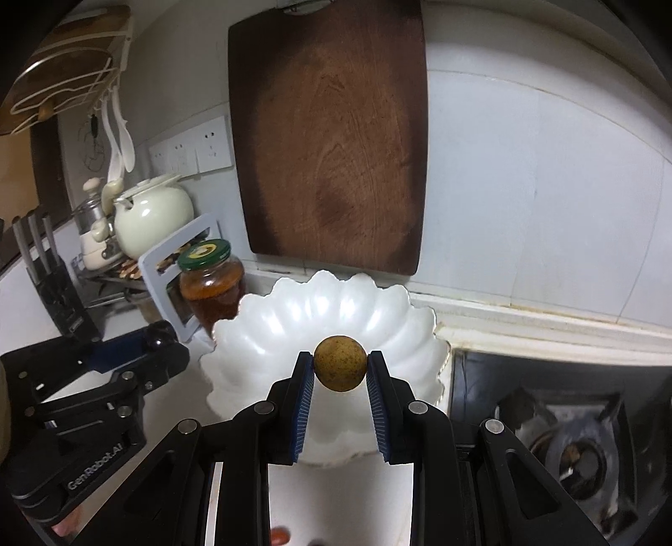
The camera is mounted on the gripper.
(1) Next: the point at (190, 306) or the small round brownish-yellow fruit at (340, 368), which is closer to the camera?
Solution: the small round brownish-yellow fruit at (340, 368)
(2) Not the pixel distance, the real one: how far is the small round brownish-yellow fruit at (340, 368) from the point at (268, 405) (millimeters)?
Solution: 41 millimeters
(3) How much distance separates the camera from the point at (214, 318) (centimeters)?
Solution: 34.2 centimeters
